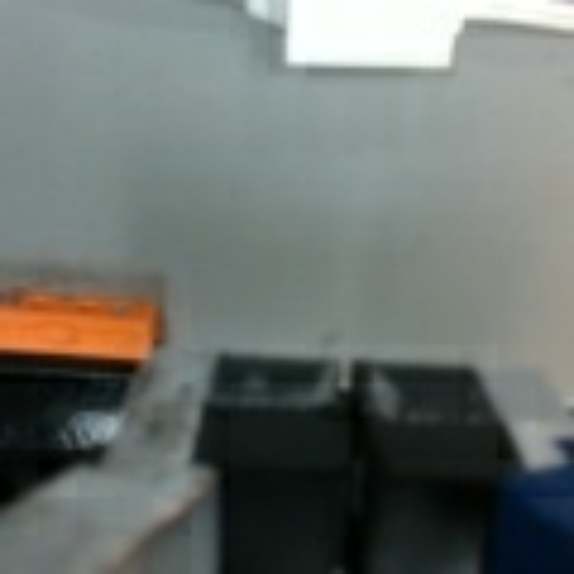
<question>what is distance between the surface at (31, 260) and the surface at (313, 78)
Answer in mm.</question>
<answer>107 mm</answer>
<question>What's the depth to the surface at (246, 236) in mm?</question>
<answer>232 mm</answer>
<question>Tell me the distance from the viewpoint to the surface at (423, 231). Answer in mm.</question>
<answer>231 mm</answer>
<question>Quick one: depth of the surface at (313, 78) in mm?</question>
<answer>213 mm</answer>
